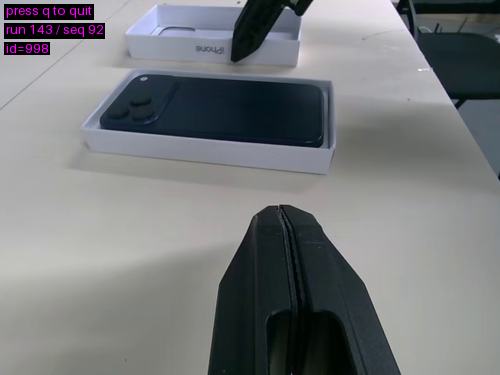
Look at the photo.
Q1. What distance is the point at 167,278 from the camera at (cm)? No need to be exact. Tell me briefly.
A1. Around 15 cm.

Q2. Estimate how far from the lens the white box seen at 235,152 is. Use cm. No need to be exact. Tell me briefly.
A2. I'd say 20 cm.

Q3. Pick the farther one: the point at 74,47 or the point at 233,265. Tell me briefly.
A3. Looks like the point at 74,47.

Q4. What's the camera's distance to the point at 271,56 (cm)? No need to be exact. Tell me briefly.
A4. That's 30 cm.

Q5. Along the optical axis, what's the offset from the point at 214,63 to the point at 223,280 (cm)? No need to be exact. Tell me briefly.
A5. My estimate is -24 cm.

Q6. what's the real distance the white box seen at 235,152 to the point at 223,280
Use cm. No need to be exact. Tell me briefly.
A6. About 13 cm apart.

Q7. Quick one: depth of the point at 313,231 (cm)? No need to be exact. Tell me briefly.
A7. About 8 cm.

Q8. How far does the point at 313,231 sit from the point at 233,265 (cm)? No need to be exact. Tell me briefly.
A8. About 2 cm, straight-line.

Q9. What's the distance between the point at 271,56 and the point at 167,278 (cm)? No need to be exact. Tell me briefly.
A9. About 24 cm apart.

